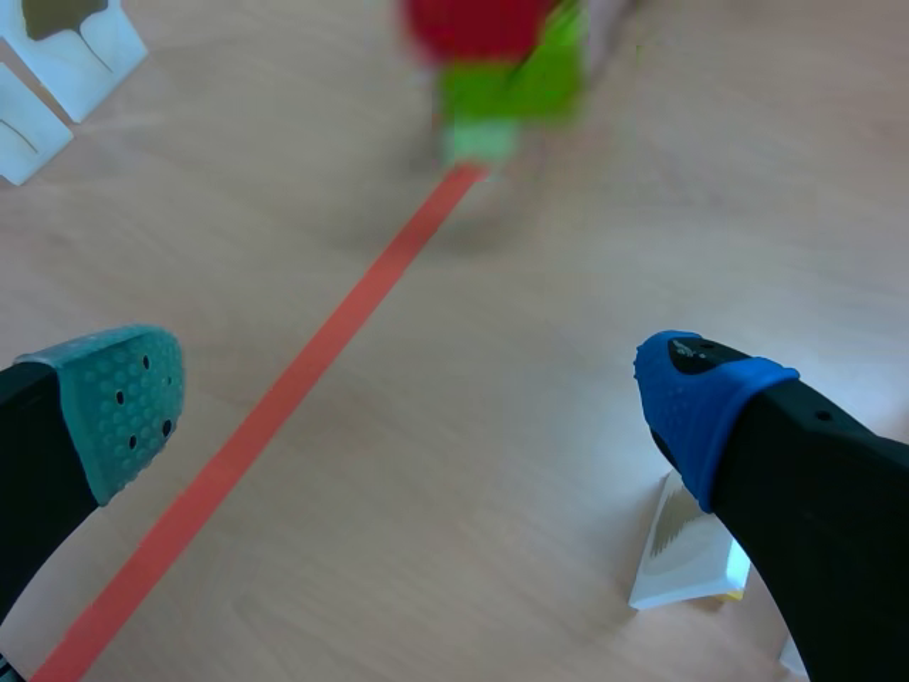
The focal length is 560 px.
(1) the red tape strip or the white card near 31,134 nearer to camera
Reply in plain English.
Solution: Looking at the red tape strip and the white card near 31,134, what sits nearer the lens is the red tape strip.
